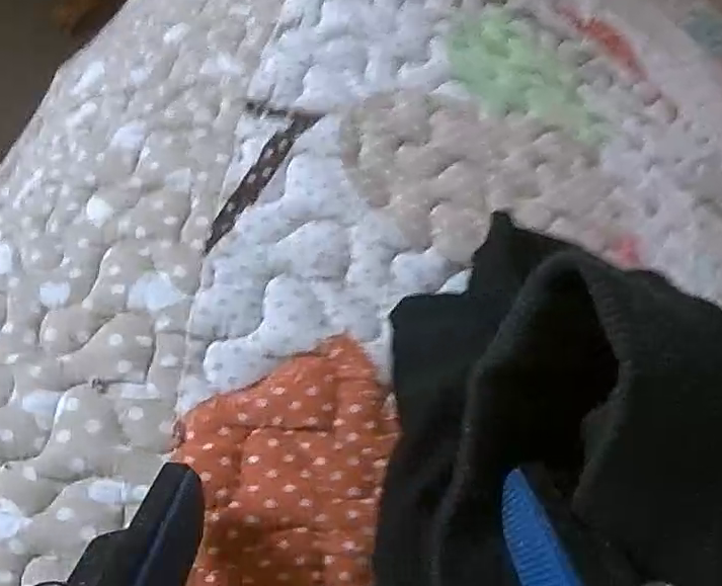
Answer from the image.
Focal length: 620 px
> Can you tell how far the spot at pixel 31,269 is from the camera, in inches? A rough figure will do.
It's roughly 6 inches from the lens.
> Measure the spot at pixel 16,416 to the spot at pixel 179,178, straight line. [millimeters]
~82 millimeters
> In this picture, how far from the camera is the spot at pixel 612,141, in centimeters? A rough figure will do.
I'd estimate 29 centimeters.
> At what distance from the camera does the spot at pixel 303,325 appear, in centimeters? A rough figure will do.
About 16 centimeters.
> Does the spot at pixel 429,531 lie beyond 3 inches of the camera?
Yep.
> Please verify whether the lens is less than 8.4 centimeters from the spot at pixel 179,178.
Nope.
